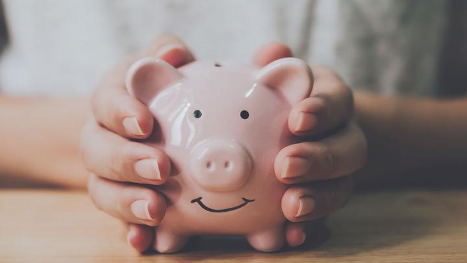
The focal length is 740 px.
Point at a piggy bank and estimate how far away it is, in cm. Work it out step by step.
Position in the image: (220, 145)
Edge pixels: (218, 63), (224, 233)
Size in the image = sqrt((224 - 218)^2 + (233 - 63)^2) = 170 px
Real size: about 7.8 cm
Distance from the camera = focal length * real size / size in the image = 740 * 7.8 / 170 = 34.0 cm
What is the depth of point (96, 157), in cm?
35.7
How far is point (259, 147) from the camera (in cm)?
33.4
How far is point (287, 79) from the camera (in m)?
0.343
